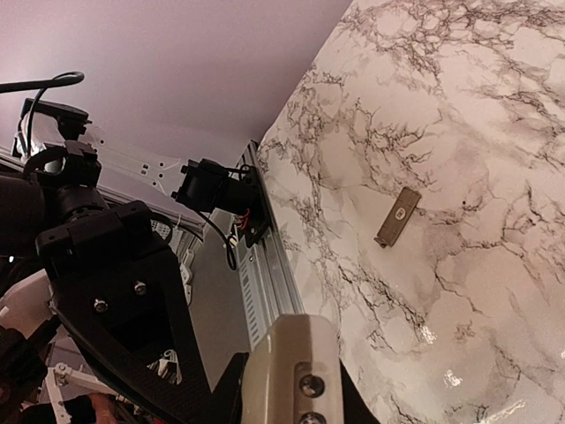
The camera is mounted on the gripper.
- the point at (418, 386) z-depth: 18.7 cm
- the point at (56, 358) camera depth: 248.5 cm
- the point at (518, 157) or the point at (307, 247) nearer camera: The point at (518, 157)
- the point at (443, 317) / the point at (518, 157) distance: 13.3 cm
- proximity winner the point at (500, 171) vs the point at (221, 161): The point at (500, 171)
